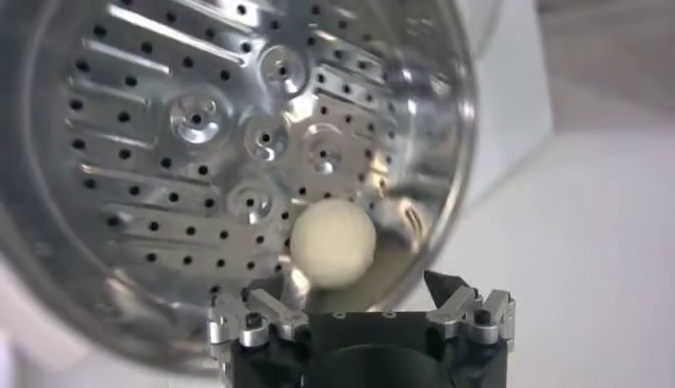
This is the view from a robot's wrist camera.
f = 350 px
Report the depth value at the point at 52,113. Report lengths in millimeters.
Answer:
198 millimeters
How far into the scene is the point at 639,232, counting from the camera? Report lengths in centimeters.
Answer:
44.2 centimeters
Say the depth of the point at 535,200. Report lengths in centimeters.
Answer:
56.1 centimeters
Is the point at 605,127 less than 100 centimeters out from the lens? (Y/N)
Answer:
Y
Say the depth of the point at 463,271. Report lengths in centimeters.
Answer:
50.6 centimeters
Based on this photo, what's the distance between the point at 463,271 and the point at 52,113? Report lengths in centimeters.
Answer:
48.8 centimeters
